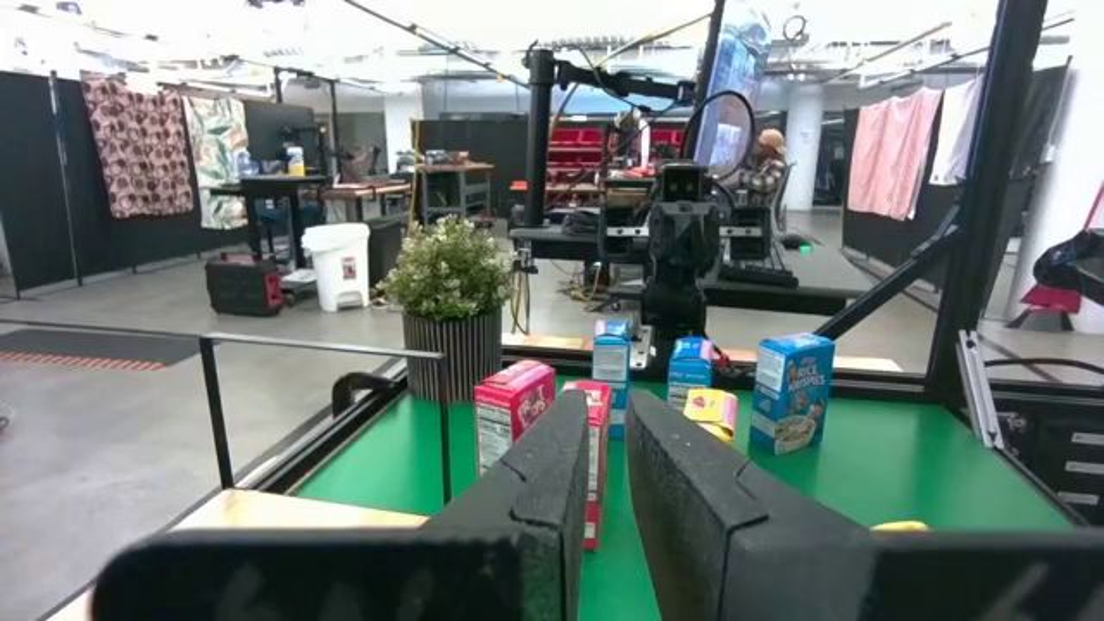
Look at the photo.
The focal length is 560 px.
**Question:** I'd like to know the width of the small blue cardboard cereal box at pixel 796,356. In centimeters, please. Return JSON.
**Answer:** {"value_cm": 8.4}

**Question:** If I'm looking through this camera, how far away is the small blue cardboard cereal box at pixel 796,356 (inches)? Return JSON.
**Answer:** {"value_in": 22.9}

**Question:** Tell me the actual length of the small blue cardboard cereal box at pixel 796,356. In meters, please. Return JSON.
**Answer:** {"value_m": 0.129}

